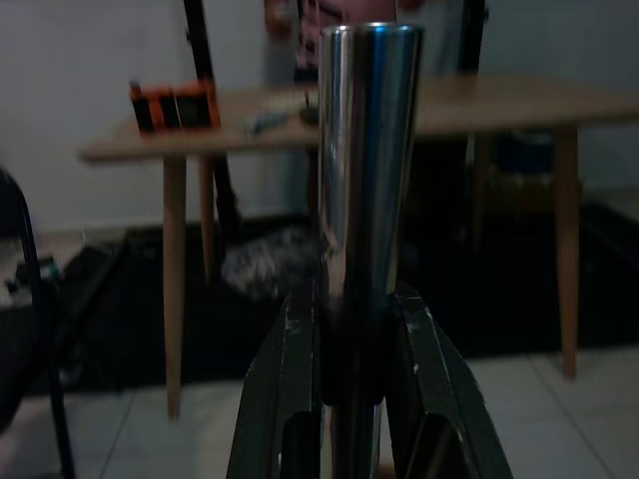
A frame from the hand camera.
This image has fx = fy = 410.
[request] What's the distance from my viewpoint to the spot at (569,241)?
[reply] Roughly 87.0 cm
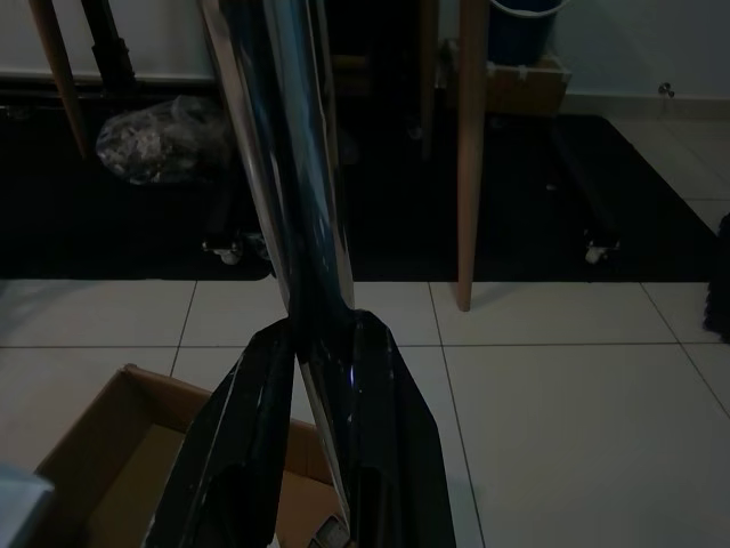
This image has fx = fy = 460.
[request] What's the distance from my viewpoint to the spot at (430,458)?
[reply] Roughly 7.0 cm
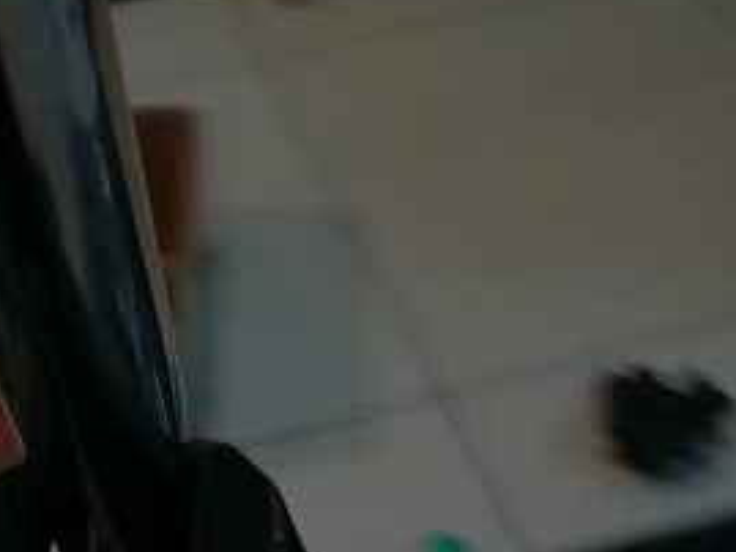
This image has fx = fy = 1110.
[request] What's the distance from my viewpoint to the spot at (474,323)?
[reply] Roughly 98.4 cm
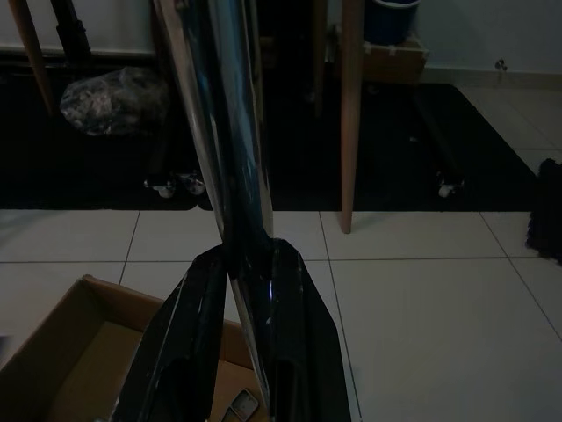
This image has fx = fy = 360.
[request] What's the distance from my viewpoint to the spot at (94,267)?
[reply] Roughly 86.1 cm
